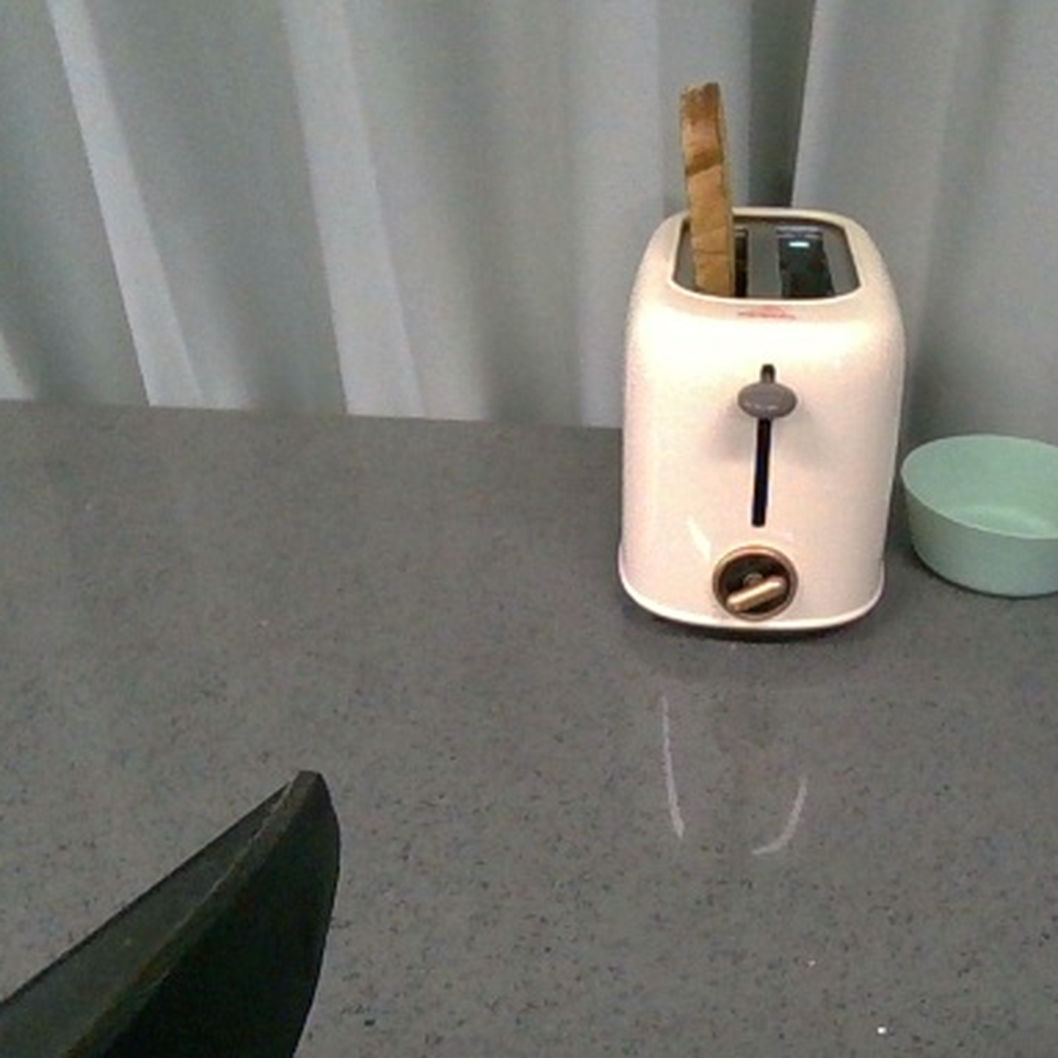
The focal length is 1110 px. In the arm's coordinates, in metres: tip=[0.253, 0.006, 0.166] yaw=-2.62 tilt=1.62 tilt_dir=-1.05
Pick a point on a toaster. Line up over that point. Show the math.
Toaster: pixel (761, 421)
Spot straight below the gripper: below the image
Offset right in the image: about 0.035 m
Offset up in the image: about 0.371 m
Image right, in the arm's axes = (cos(yaw), sin(yaw)) = (cos(-2.62), sin(-2.62)) = (-0.867, -0.498)
Image up, in the arm's axes = (-sin(yaw), cos(yaw)) = (0.498, -0.867)
Move = offset right * image right + offset up * image up = 0.035 * (-0.867, -0.498) + 0.371 * (0.498, -0.867) = (0.154, -0.339) m
Target = tip + move = (0.253, 0.006) + (0.154, -0.339) = (0.407, -0.333) m
Length of the move = sqrt(0.154^2 + (-0.339)^2) = 0.372 m
Lined up before moving (within 0.02 m)? 0.372 >= 0.02, so no
